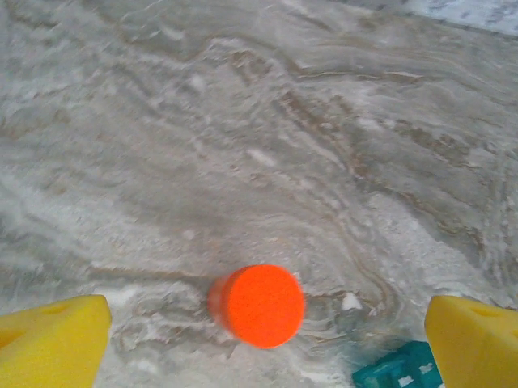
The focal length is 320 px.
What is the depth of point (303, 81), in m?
0.40
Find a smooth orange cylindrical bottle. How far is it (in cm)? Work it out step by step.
Pixel: (257, 303)
Endpoints: (241, 268), (276, 346)
Size in pixels = √((276 − 241)² + (346 − 268)²) = 85 px
True size ≈ 5.1 cm
Depth = focal length × true size ÷ size in pixels = 320 × 5.1 ÷ 85 = 19.2 cm
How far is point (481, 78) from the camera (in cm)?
49.4
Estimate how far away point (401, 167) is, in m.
0.40
